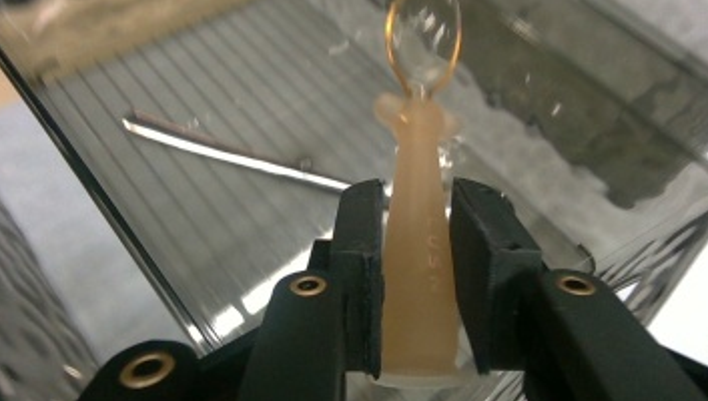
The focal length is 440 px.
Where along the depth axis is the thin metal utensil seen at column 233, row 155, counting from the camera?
21.0 centimetres
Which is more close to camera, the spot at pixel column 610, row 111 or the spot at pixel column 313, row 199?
the spot at pixel column 610, row 111
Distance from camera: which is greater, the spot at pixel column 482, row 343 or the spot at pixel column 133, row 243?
the spot at pixel column 133, row 243
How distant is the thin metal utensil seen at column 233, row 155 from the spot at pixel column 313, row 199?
4.5 centimetres
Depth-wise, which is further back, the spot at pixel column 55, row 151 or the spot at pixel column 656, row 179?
the spot at pixel column 55, row 151
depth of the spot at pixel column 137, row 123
21.5 centimetres
